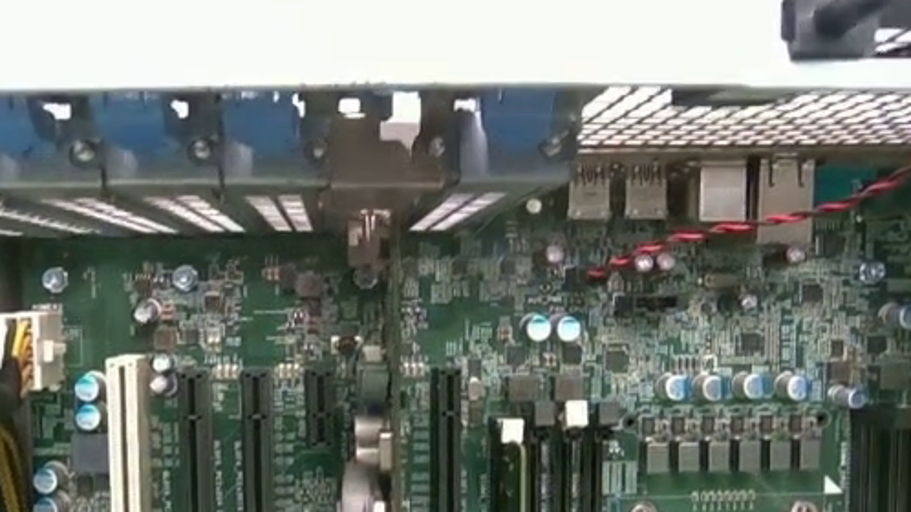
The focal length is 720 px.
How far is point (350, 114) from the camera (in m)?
0.123
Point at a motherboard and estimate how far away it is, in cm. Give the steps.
Pixel: (622, 412)
Endpoints: (33, 404), (874, 433)
Span in the image = sqrt((874 - 33)^2 + (433 - 404)^2) = 841 px
Physical span ≈ 27.9 cm
Distance = focal length * physical span / span in the image = 720 * 27.9 / 841 = 23.9 cm
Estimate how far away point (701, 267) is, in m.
0.237
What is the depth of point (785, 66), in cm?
8.7
